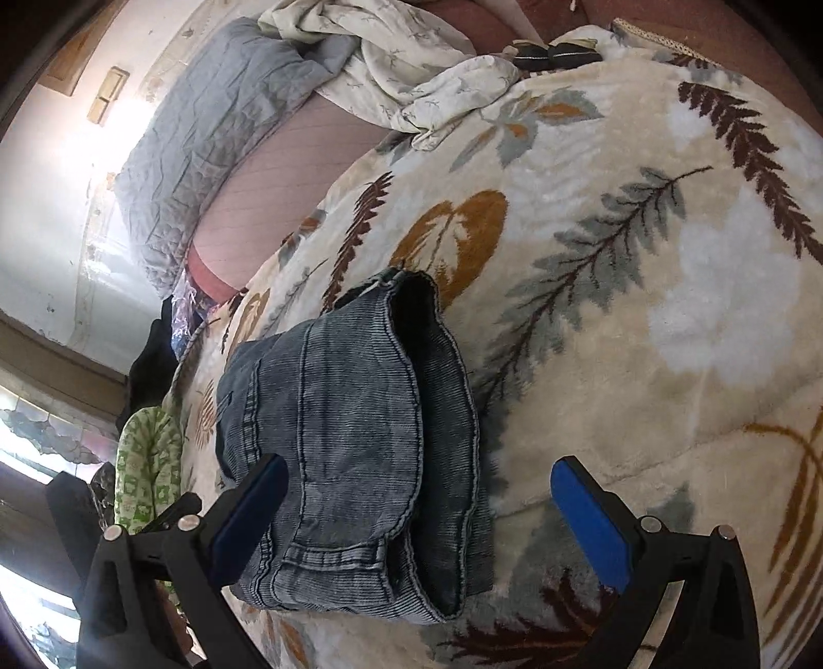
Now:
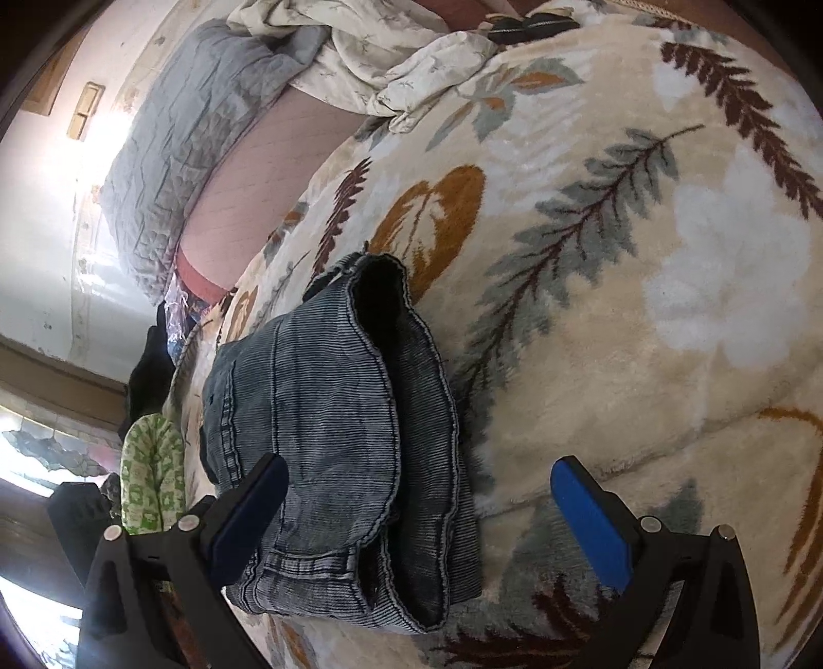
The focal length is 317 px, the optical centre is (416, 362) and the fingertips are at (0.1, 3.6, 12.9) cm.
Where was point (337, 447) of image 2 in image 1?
[362, 447]
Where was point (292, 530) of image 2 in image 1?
[312, 525]
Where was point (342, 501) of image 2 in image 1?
[364, 498]
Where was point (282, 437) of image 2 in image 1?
[307, 436]
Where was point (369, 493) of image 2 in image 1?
[392, 491]
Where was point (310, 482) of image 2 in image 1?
[334, 480]
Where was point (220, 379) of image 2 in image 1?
[241, 377]
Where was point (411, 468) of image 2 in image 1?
[433, 469]
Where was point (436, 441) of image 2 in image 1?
[459, 445]
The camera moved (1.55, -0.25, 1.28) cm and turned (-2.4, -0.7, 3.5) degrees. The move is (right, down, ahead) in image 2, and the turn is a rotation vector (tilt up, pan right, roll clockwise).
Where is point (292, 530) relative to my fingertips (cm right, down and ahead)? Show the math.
Same point in image 1: (312, 525)
Lens distortion: too large to triangulate
Depth ≈ 13.6 cm
Right of the camera ≈ -6.3 cm
Down from the camera ≈ 8.6 cm
Offset = (right, down, depth) - fingertips = (-6.3, 8.6, 13.6) - (0.1, 3.6, 12.9) = (-6.4, 5.0, 0.7) cm
Is that point where the fingertips would close? no
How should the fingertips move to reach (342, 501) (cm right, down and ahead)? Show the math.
Same point in image 1: (364, 498)
Lens distortion: too large to triangulate
Depth ≈ 13.7 cm
Right of the camera ≈ -3.5 cm
Down from the camera ≈ 6.6 cm
Offset = (right, down, depth) - fingertips = (-3.5, 6.6, 13.7) - (0.1, 3.6, 12.9) = (-3.6, 3.0, 0.8) cm
Is that point where the fingertips would close? no
